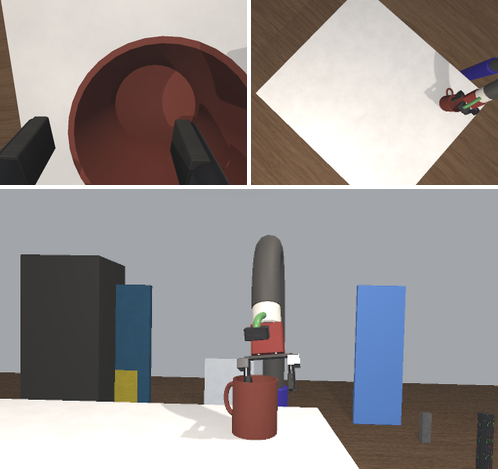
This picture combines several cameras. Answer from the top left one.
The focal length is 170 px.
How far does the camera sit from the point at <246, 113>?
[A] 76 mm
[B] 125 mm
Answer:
A
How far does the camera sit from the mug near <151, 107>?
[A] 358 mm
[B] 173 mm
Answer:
B
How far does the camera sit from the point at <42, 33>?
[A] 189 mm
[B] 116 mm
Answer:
A
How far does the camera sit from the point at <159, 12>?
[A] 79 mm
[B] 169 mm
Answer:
B
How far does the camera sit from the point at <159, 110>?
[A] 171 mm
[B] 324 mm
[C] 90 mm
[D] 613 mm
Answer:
A
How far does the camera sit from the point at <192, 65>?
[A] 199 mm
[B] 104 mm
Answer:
B
